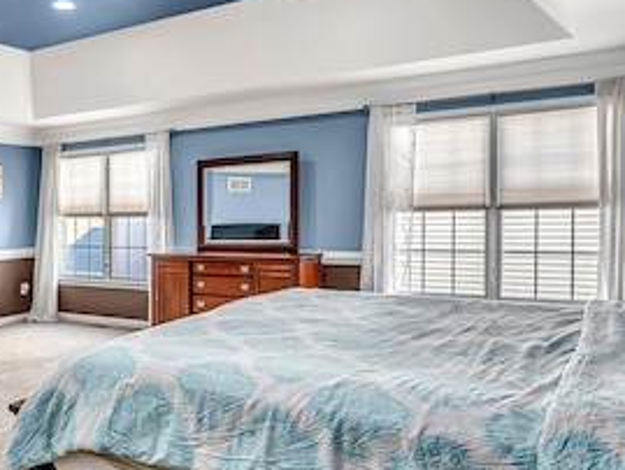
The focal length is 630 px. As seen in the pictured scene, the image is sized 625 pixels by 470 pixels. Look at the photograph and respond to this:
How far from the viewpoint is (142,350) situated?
2195 millimetres

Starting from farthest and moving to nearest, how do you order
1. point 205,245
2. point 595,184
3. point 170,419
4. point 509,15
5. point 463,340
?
1. point 205,245
2. point 595,184
3. point 509,15
4. point 463,340
5. point 170,419

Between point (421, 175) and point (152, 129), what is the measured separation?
2.91 m

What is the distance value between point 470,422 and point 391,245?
3.79 m

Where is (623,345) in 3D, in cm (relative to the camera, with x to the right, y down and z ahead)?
(99, 35, 230)

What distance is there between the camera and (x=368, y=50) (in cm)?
472

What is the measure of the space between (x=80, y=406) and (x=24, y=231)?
5941 millimetres

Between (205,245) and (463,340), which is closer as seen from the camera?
(463,340)

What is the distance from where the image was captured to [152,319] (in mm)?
6214

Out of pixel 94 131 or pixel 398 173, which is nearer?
pixel 398 173

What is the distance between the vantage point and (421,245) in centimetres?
550

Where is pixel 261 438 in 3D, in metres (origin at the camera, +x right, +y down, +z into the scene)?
(-0.16, 0.57, 1.81)

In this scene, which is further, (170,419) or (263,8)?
(263,8)

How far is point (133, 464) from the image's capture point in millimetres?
1995

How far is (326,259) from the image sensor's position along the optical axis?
5.85 meters

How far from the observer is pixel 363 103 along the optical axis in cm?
555

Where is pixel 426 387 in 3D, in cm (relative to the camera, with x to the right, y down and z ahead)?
(29, 41, 183)

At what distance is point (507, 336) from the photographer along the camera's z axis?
2682 millimetres

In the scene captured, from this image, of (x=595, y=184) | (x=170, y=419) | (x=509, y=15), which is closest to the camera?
(x=170, y=419)

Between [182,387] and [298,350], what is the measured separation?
1.64ft

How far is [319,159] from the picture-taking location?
5903mm

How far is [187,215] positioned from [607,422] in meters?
5.44

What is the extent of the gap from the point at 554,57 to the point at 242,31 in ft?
7.52
